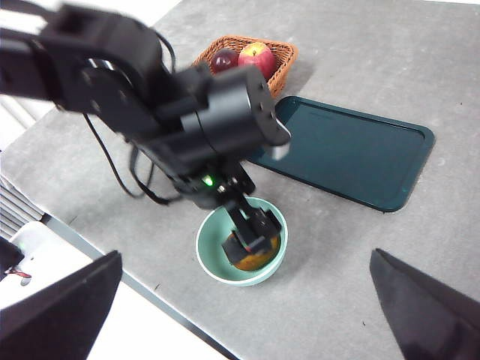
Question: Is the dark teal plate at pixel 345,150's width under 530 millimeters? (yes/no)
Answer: yes

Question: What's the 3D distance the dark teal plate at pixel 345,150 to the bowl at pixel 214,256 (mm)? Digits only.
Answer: 263

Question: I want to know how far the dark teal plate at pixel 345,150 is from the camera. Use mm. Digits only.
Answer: 535

